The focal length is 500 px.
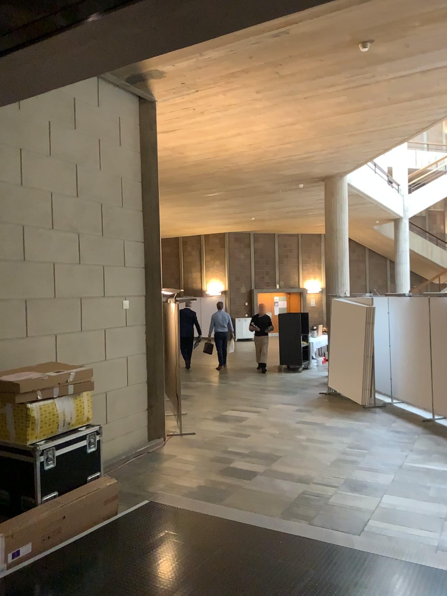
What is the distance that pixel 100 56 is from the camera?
185 cm

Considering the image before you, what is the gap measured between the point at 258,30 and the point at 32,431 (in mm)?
3785

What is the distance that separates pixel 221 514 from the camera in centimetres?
464

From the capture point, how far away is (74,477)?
4520mm

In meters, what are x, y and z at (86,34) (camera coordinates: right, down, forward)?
(-0.48, -0.90, 1.71)

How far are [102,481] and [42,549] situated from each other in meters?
0.78

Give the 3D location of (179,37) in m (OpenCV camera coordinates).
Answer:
(-0.16, -0.90, 1.72)

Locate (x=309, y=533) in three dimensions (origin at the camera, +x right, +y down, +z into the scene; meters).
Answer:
(0.72, 1.99, 4.18)

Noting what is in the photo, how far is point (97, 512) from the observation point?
14.6ft

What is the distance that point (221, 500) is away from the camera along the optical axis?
4785 millimetres

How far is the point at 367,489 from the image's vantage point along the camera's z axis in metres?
4.96

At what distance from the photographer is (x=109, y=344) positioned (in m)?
4.94

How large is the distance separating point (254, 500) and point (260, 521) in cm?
32

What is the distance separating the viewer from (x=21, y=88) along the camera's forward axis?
2.12m

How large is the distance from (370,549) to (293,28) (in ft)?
12.4

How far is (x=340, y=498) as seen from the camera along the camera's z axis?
4.79 metres
